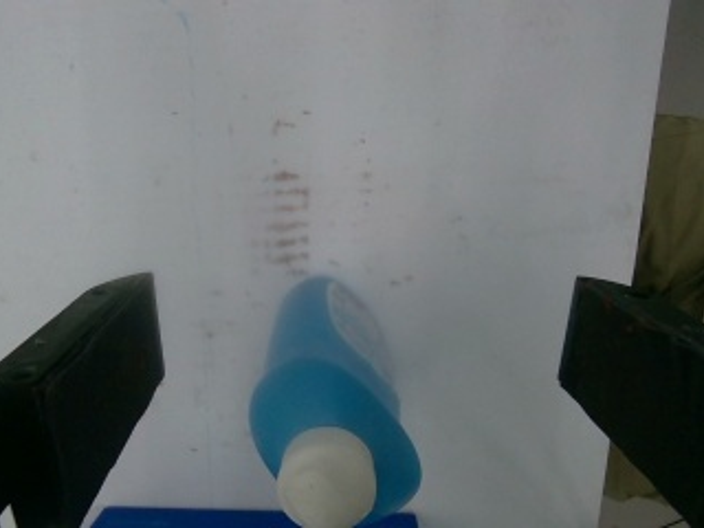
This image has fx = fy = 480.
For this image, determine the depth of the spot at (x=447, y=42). approx. 31.1 cm
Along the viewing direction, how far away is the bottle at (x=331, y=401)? approx. 17.4 cm
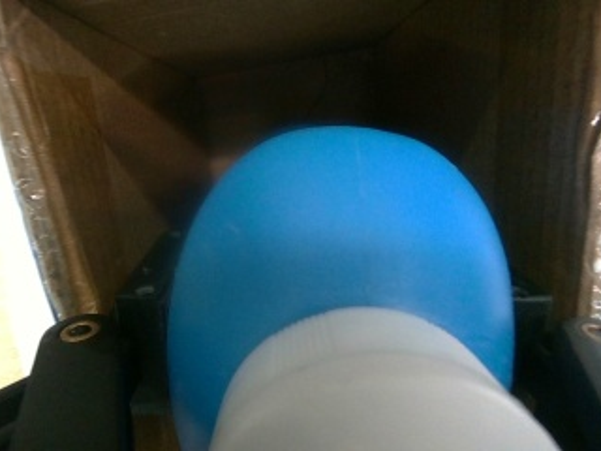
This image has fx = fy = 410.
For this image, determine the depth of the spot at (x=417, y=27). approx. 14.1 cm
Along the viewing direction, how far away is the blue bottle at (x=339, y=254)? approx. 6.6 cm
